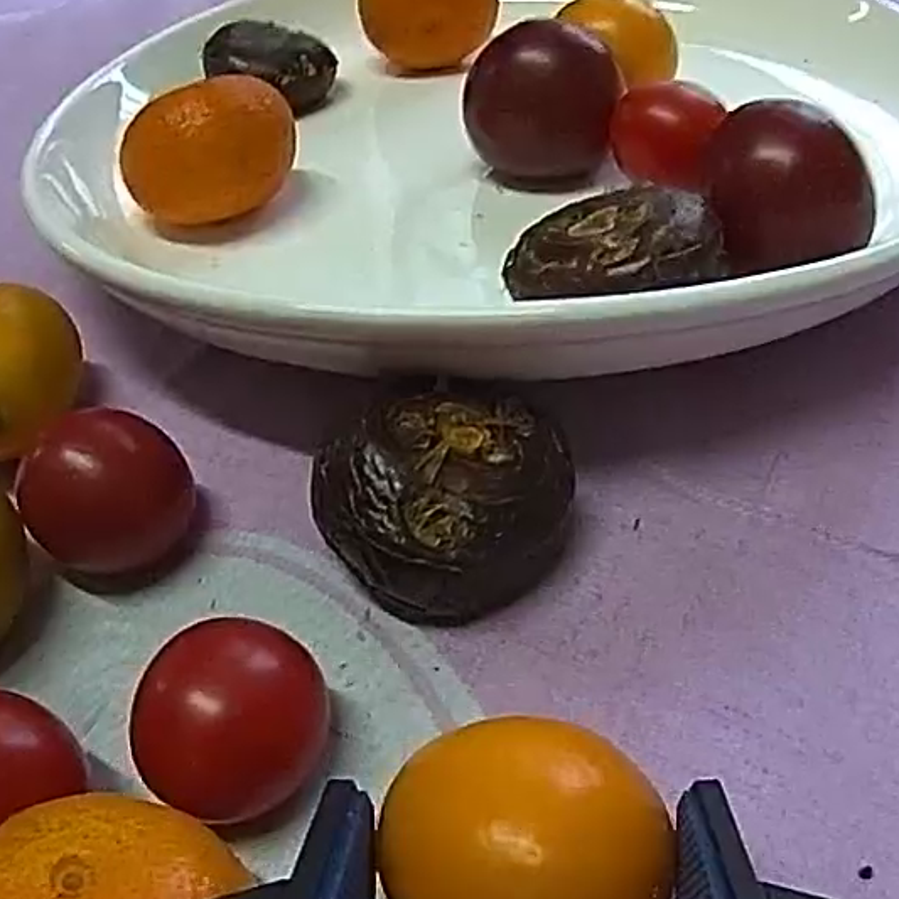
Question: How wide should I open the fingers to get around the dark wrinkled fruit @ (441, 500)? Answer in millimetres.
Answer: roughly 42 millimetres

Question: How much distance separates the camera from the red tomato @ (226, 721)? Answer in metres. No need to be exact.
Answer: roughly 0.13 metres

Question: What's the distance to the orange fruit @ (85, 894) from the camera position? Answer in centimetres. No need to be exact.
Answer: roughly 11 centimetres

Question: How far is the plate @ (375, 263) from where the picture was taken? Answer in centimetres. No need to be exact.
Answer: roughly 23 centimetres

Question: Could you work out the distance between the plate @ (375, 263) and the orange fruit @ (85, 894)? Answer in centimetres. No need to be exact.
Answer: roughly 16 centimetres

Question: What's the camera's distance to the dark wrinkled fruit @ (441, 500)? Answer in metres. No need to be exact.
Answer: roughly 0.16 metres

